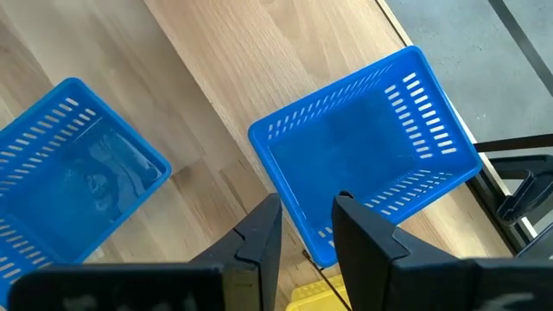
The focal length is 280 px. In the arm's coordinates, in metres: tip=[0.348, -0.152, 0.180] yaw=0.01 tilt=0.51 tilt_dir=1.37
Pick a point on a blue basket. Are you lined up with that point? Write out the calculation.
Blue basket: at (367, 160)
Spot straight below the gripper: (270, 199)
Gap right in the image ≈ 0.091 m
Gap up in the image ≈ 0.038 m
Image right, in the arm's axes = (cos(yaw), sin(yaw)) = (cos(0.01), sin(0.01)) = (1.000, 0.010)
Image up, in the arm's axes = (-sin(yaw), cos(yaw)) = (-0.010, 1.000)
Move = gap right × image right + gap up × image up = 0.091 × (1.000, 0.010) + 0.038 × (-0.010, 1.000) = (0.091, 0.039) m
New position = tip + move = (0.348, -0.152) + (0.091, 0.039) = (0.439, -0.113) m
Length of the move = √(0.091² + 0.039²) = 0.099 m
Lined up (within 0.02 m)? 0.099 ≥ 0.02, so no
